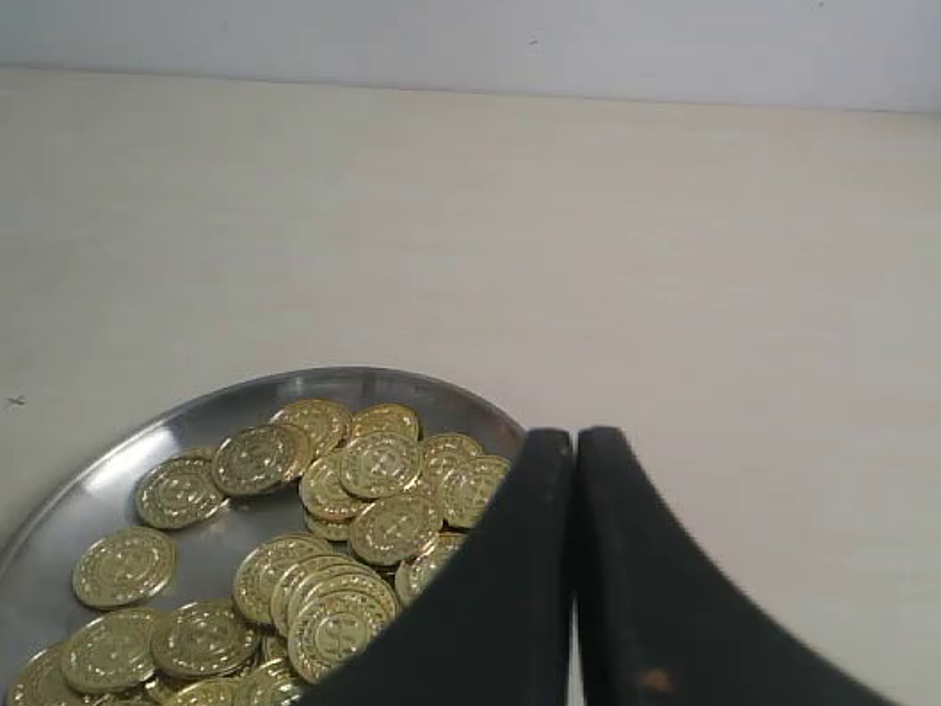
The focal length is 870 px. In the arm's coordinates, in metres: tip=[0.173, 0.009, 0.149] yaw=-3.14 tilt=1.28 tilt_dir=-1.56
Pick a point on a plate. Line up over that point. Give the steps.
Plate: at (107, 472)
Spot straight below the gripper: below the picture
Offset right in the picture ≈ -0.180 m
Offset up in the picture ≈ 0.148 m
Picture right, in the arm's axes = (cos(yaw), sin(yaw)) = (cos(-3.14), sin(-3.14)) = (-1.000, -0.002)
Picture up, in the arm's axes = (-sin(yaw), cos(yaw)) = (0.002, -1.000)
Move = offset right × picture right + offset up × picture up = -0.180 × (-1.000, -0.002) + 0.148 × (0.002, -1.000) = (0.180, -0.148) m
New position = tip + move = (0.173, 0.009) + (0.180, -0.148) = (0.353, -0.139) m
Distance to move = √(0.180² + (-0.148)²) = 0.233 m
Lined up before moving (within 0.02 m)? 0.233 ≥ 0.02, so no
